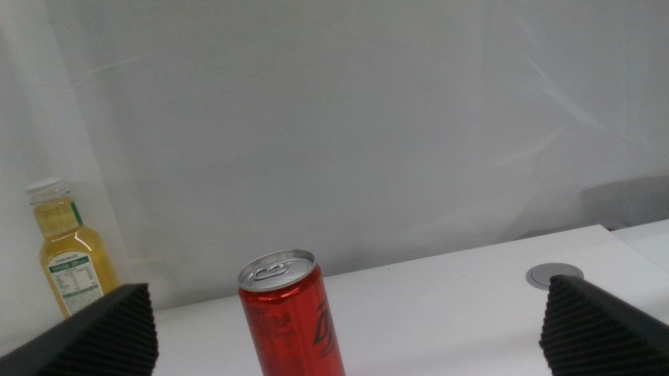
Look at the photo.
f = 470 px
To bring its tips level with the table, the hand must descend 21.3 centimeters.
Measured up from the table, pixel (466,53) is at 24.4 centimeters.
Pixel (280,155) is 17.0 centimeters above the table.
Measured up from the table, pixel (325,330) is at 10.5 centimeters.
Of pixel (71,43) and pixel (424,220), pixel (424,220) is lower.
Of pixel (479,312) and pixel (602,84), pixel (602,84) is higher.
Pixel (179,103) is 25.7 centimeters above the table.
